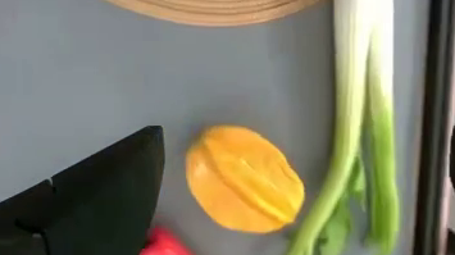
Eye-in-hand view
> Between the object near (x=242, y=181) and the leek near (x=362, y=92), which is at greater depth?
My answer is the leek.
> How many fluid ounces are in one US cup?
8 fluid ounces
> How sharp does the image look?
Slightly soft and blurry
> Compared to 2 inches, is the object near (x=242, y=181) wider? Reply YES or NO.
YES.
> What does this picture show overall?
A dark gripper reaches over a grey surface holding a ridged yellow-orange item, a long leek-like vegetable, a partly visible red object and the edge of a round tan item.
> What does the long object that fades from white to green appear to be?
It appears to be a leek or a large spring onion.
